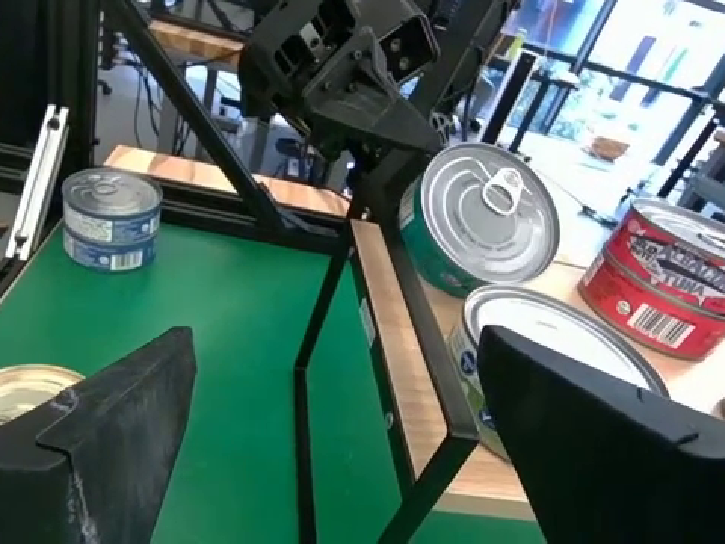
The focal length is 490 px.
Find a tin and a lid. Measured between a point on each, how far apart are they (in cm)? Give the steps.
Tin: at (3, 393), depth ≈ 27.2 cm
Lid: at (103, 191), depth ≈ 44.3 cm
Gap across the image ≈ 14.0 cm
Depth gap = 44.3 - 27.2 = 17.1 cm
Distance = √(gap across the image² + depth gap²) = √(14.0² + 17.1²) = 22.1 cm
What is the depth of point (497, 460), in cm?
18.5
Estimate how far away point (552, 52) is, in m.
3.904
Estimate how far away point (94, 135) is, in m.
0.503
